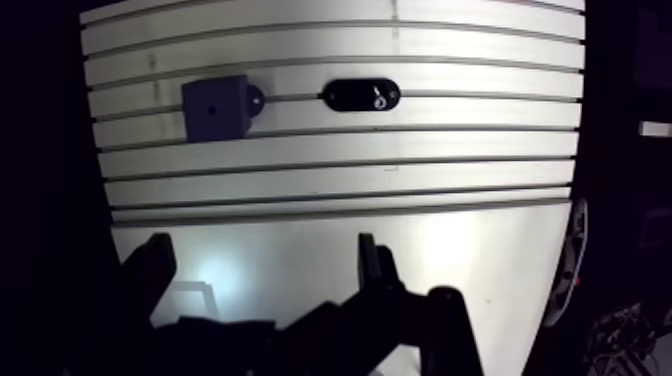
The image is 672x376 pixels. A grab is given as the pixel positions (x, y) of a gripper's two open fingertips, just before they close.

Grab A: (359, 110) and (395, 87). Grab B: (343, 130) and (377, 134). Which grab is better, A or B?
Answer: A

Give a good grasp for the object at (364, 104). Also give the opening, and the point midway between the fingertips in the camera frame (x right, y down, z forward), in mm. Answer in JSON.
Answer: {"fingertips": [[363, 89], [388, 107]], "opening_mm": 41, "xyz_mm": [59, -134, 500]}

